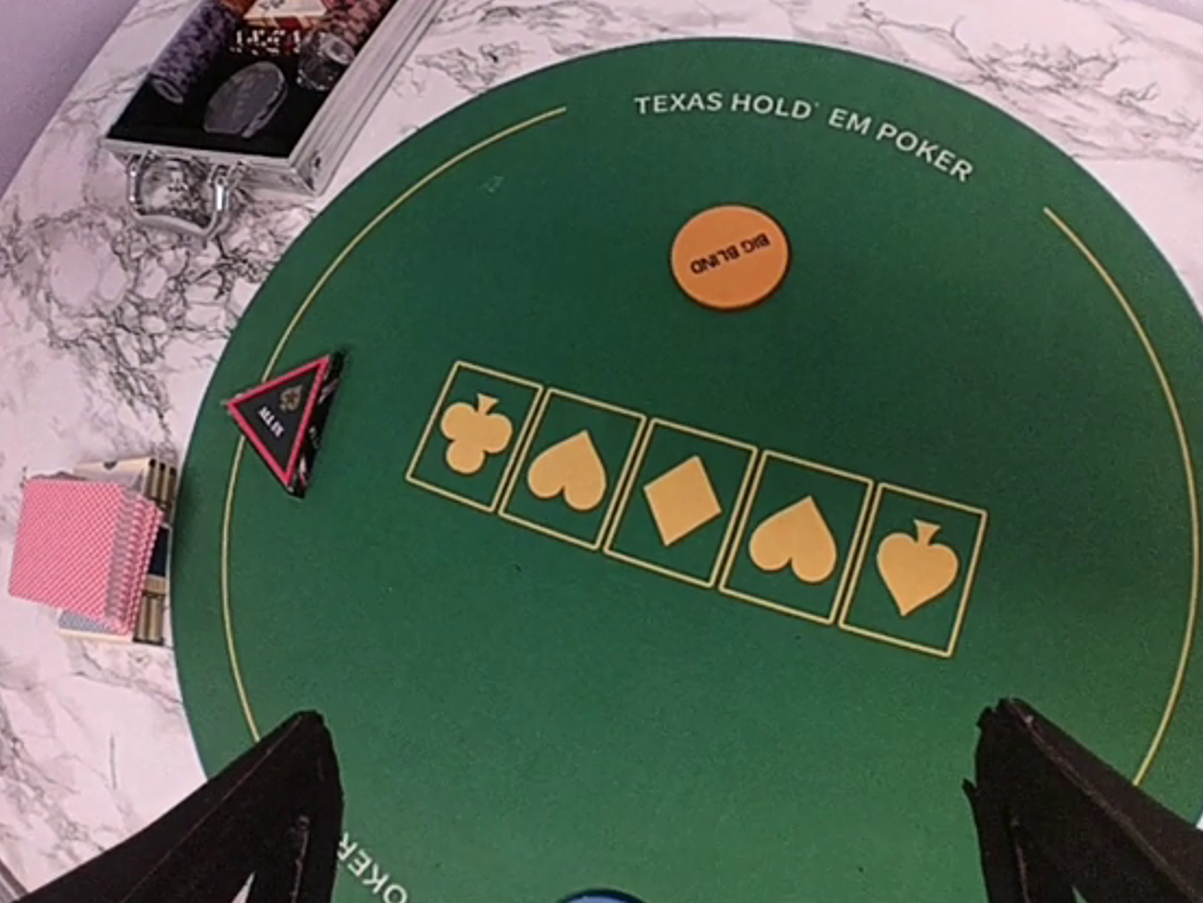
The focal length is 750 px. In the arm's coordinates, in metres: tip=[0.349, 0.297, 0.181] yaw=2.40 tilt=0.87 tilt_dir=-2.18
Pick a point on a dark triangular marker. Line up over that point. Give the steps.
Dark triangular marker: at (281, 416)
Where the gripper would land: (731, 715)
Offset right in the picture: about -0.194 m
Offset up in the picture: about 0.122 m
Picture right, in the arm's axes = (cos(yaw), sin(yaw)) = (cos(2.40), sin(2.40)) = (-0.737, 0.675)
Picture up, in the arm's axes = (-sin(yaw), cos(yaw)) = (-0.675, -0.737)
Move = offset right * picture right + offset up * picture up = -0.194 * (-0.737, 0.675) + 0.122 * (-0.675, -0.737) = (0.061, -0.221) m
New position = tip + move = (0.349, 0.297) + (0.061, -0.221) = (0.410, 0.076) m
Distance to move = sqrt(0.061^2 + (-0.221)^2) = 0.229 m
Lined up already (within 0.02 m)? 0.229 >= 0.02, so no
